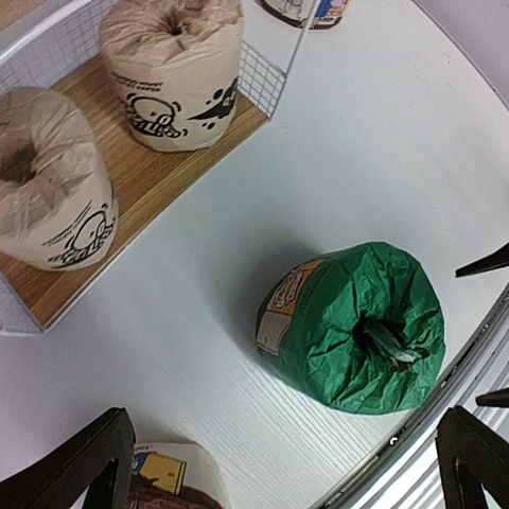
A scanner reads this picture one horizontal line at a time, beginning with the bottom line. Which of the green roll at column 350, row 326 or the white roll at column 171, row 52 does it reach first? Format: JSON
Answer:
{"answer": "the green roll"}
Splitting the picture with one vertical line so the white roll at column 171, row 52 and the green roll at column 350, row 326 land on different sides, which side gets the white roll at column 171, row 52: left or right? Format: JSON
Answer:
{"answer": "left"}
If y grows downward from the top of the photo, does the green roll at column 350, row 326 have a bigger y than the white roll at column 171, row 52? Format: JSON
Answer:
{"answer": "yes"}
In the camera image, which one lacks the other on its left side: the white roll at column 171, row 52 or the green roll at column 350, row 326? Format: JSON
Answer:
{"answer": "the white roll"}
